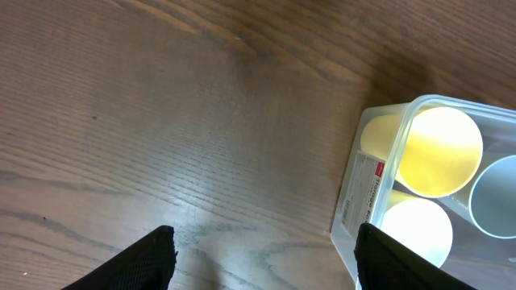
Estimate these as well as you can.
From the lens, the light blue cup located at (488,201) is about 25 centimeters away.
